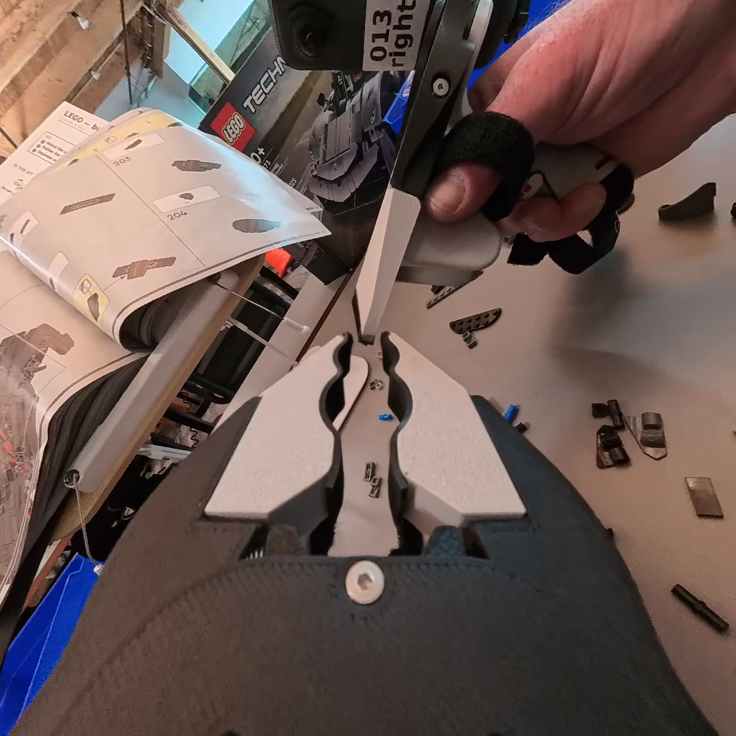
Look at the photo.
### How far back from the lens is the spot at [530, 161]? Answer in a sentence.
The spot at [530, 161] is at a depth of 125 mm.

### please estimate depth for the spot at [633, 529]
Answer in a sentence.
The estimated depth of the spot at [633, 529] from the camera is 147 mm.

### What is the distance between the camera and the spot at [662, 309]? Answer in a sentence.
The z-distance from the camera to the spot at [662, 309] is 183 mm.

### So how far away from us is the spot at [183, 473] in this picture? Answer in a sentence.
The photo places the spot at [183, 473] at a depth of 71 mm.

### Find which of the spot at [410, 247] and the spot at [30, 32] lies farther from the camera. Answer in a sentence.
When the spot at [410, 247] and the spot at [30, 32] are compared by camera distance, the farther is the spot at [30, 32].

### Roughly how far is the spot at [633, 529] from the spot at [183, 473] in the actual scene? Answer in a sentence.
The spot at [633, 529] and the spot at [183, 473] sit about 192 mm from each other.

